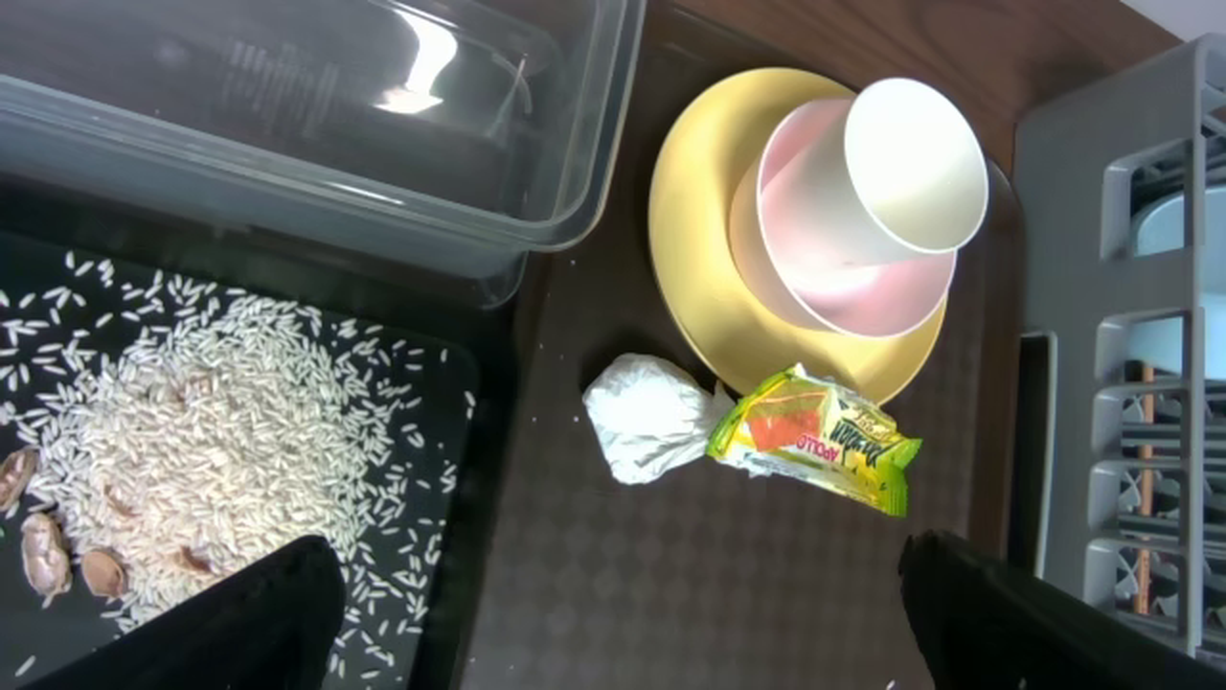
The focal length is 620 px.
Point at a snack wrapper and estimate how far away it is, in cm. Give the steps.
Position in the image: (807, 432)
Edge pixels: (806, 479), (835, 384)
Apparent span = √((835 − 806)² + (479 − 384)²) = 99 px
Actual span ≈ 4.6 cm
Distance from the camera = focal length × actual span / apparent span = 620 × 4.6 / 99 = 28.8 cm
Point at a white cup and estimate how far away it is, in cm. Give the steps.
Position in the image: (912, 207)
Edge pixels: (810, 267), (963, 119)
Apparent span = √((963 − 810)² + (267 − 119)²) = 213 px
Actual span ≈ 8.9 cm
Distance from the camera = focal length × actual span / apparent span = 620 × 8.9 / 213 = 25.9 cm
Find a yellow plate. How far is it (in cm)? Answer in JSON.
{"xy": [748, 344], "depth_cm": 31.6}
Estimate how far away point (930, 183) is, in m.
0.273
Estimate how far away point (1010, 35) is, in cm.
43.2
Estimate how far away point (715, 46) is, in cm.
33.8
